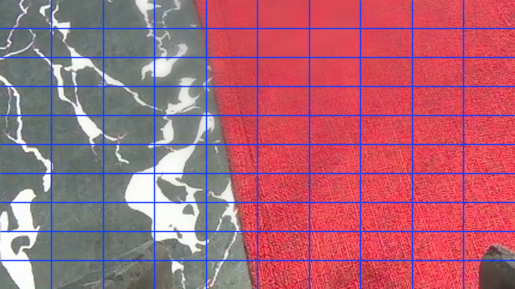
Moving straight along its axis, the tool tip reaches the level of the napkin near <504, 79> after 4.2 inches.
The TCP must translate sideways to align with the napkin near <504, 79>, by 3.2 inches right.
